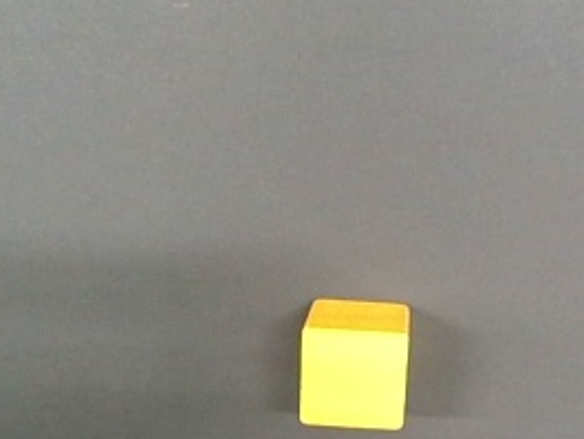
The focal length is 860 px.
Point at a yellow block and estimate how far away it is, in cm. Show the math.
Position in the image: (355, 338)
Opposite edges: (303, 361), (406, 367)
Apparent size = √((406 − 303)² + (367 − 361)²) = 103 px
Actual size ≈ 4.8 cm
Distance from the camera = focal length × actual size / apparent size = 860 × 4.8 / 103 = 40.1 cm
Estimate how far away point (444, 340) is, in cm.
45.2
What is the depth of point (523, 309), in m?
0.448
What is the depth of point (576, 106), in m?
0.420
